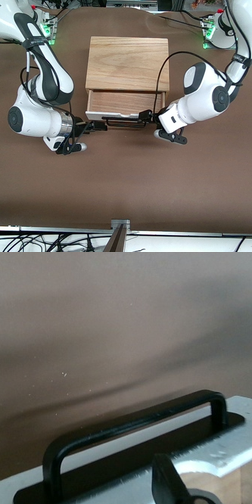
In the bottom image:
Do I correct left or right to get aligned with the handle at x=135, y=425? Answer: Right
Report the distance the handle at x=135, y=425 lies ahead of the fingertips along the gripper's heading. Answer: 7.7 cm
